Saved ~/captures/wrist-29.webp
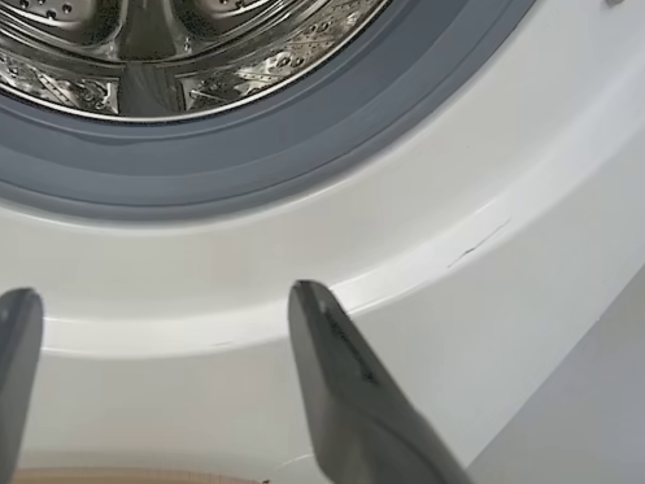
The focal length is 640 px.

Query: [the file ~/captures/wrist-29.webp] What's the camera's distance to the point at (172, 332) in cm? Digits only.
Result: 29.9
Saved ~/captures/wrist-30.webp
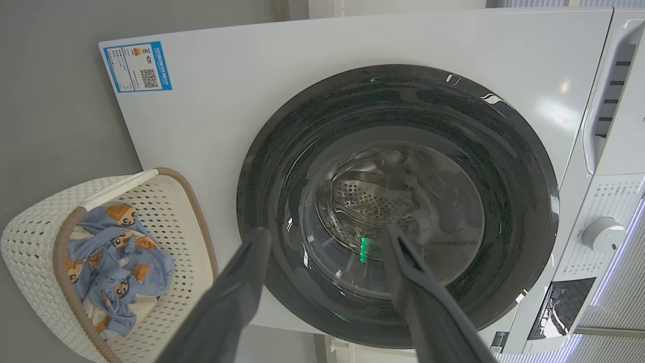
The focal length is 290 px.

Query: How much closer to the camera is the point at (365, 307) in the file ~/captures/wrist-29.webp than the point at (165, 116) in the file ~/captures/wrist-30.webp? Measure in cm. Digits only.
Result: 9.4
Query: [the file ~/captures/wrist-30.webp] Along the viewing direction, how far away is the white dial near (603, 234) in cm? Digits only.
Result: 36.5
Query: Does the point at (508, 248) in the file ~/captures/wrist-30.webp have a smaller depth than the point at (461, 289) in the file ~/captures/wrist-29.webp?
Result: No.
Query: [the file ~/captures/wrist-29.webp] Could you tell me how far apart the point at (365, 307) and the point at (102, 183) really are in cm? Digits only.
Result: 13.1
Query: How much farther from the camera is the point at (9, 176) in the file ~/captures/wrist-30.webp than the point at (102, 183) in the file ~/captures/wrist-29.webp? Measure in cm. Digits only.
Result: 5.6
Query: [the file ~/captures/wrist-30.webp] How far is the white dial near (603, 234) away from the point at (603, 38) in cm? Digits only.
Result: 26.5
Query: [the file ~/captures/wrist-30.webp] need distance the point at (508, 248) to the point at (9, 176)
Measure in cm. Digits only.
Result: 62.5
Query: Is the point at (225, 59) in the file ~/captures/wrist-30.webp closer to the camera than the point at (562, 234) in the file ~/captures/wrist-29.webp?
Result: No.
